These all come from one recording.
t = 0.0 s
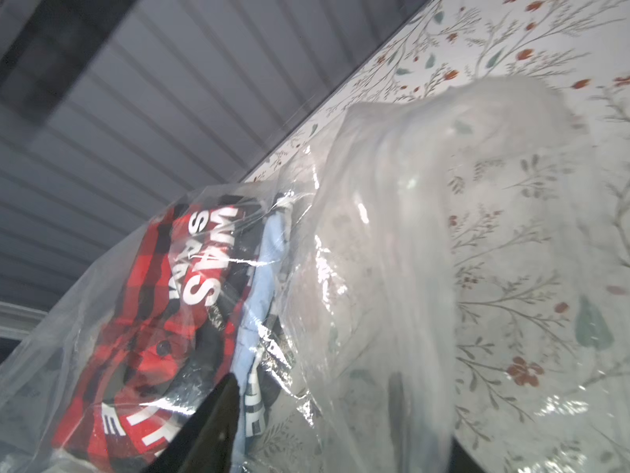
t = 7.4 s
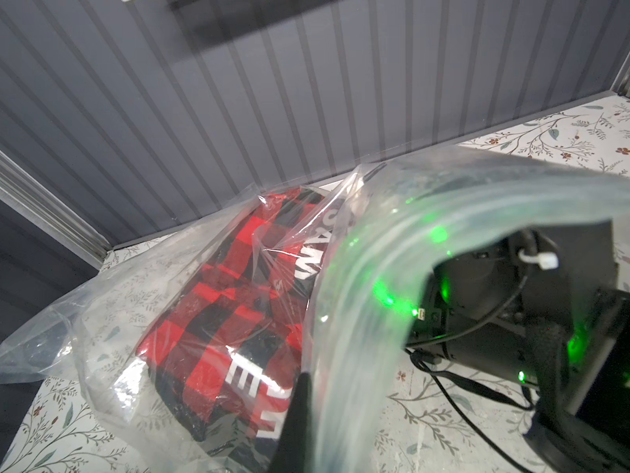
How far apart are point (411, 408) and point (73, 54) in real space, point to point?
24.9 inches
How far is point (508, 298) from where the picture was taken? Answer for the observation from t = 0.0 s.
8.2 inches
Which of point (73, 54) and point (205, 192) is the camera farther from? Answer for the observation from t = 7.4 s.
point (205, 192)
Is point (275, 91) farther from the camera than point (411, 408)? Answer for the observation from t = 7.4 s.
yes
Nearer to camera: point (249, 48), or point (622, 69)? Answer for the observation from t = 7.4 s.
point (249, 48)
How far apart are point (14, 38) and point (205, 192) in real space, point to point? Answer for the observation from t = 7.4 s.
12.7 inches
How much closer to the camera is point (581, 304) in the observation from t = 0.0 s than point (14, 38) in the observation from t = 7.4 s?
7.1 inches
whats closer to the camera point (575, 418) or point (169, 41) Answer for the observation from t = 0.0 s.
point (575, 418)
